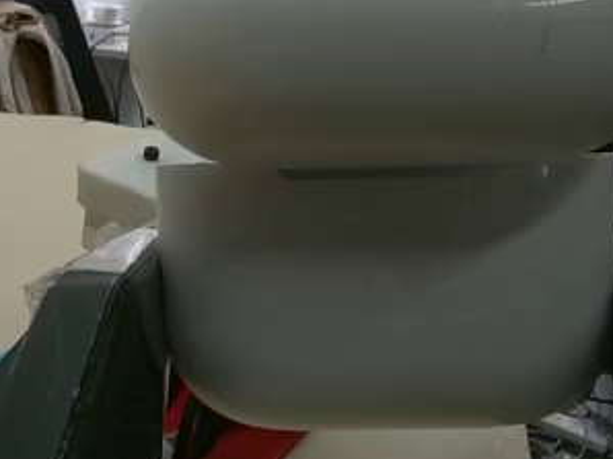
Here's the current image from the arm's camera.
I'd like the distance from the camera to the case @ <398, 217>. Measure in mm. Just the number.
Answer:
84
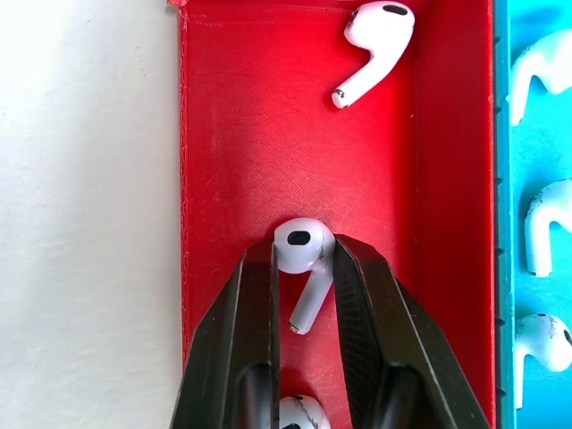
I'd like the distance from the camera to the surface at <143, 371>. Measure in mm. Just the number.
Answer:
114
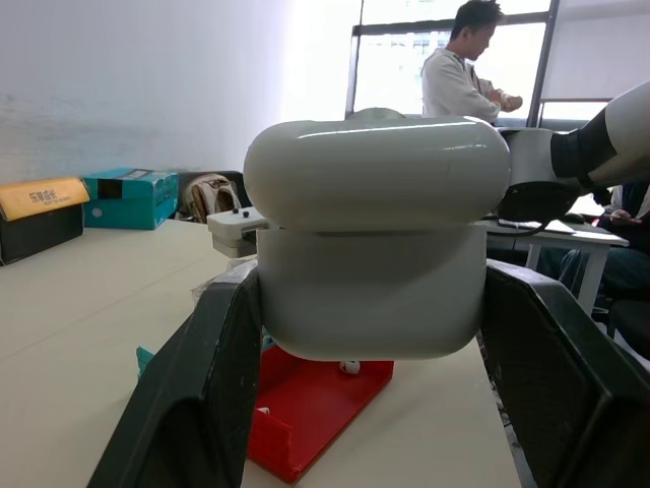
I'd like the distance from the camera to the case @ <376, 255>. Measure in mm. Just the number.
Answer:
84
